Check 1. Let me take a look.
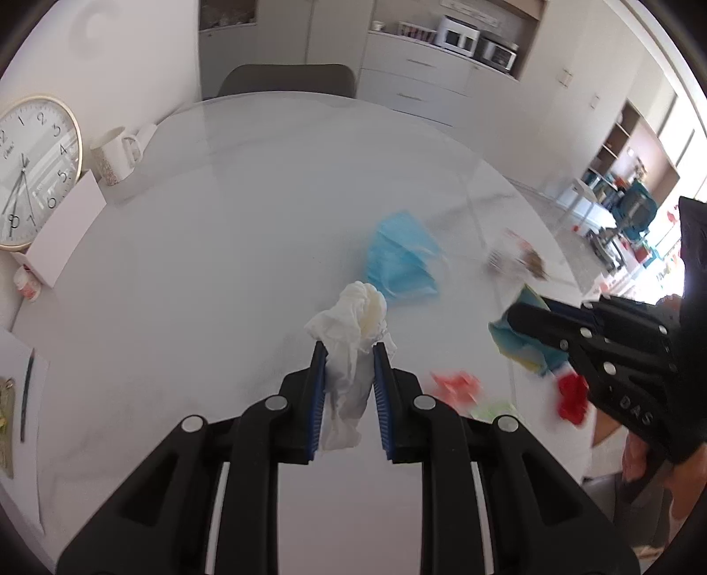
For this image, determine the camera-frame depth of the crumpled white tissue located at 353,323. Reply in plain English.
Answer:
The photo places the crumpled white tissue located at 353,323 at a depth of 98 mm.
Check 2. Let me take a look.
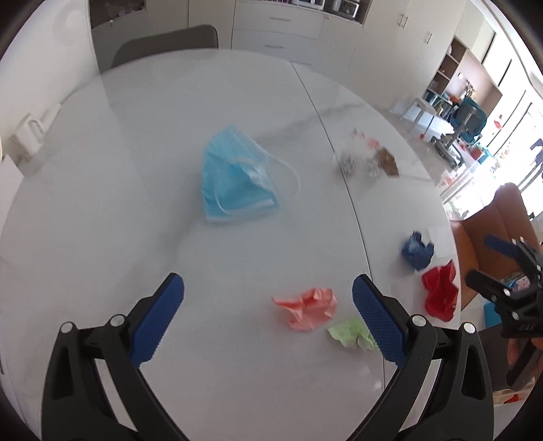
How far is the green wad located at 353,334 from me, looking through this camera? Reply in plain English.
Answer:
The distance between the lens and the green wad located at 353,334 is 181 mm.
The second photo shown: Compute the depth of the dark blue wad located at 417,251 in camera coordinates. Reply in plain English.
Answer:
The depth of the dark blue wad located at 417,251 is 209 mm.
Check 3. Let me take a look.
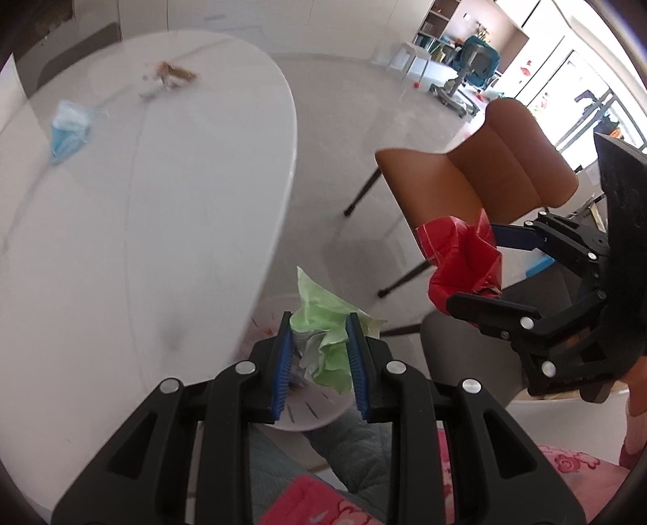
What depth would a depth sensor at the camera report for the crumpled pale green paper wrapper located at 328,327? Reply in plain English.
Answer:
The crumpled pale green paper wrapper located at 328,327 is at a depth of 106 mm.
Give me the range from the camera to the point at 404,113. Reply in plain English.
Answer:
The point at 404,113 is at a depth of 1669 mm.
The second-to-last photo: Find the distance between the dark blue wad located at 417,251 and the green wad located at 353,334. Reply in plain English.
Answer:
The vector from the dark blue wad located at 417,251 to the green wad located at 353,334 has a length of 131 mm.
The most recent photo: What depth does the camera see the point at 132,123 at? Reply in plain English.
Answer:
The estimated depth of the point at 132,123 from the camera is 248 mm.
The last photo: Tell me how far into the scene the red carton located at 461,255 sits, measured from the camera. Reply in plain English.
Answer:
The red carton located at 461,255 appears at a camera distance of 140 mm.
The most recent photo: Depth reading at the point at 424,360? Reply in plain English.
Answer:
The distance from the camera to the point at 424,360 is 1003 mm.
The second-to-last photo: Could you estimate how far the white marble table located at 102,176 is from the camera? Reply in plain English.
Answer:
Relative to the camera, the white marble table located at 102,176 sits at a depth of 235 mm.
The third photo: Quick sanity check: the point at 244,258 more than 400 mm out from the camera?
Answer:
No.
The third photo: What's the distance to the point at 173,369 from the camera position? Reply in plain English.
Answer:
Along the camera's viewing axis, the point at 173,369 is 171 mm out.
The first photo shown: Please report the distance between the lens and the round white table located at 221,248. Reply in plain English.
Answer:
Judging by eye, the round white table located at 221,248 is 321 mm from the camera.
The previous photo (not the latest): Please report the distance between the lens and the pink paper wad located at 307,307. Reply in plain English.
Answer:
Seen from the camera, the pink paper wad located at 307,307 lies at a depth of 180 mm.
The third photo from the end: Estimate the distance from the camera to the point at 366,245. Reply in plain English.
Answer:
Seen from the camera, the point at 366,245 lies at a depth of 354 mm.
